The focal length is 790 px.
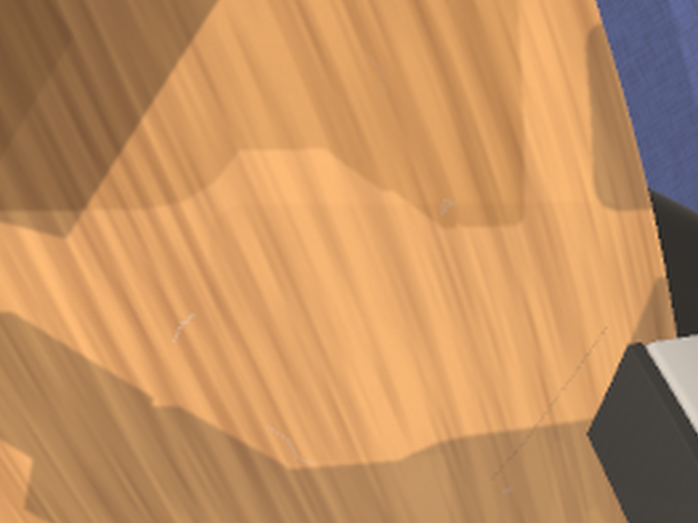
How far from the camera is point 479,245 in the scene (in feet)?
0.412

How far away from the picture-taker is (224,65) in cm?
10.7

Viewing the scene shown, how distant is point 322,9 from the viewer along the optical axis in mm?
108

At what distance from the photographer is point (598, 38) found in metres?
0.118

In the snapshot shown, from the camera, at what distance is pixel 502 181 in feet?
0.403

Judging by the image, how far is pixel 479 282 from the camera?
128 millimetres

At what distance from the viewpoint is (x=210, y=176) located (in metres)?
0.113
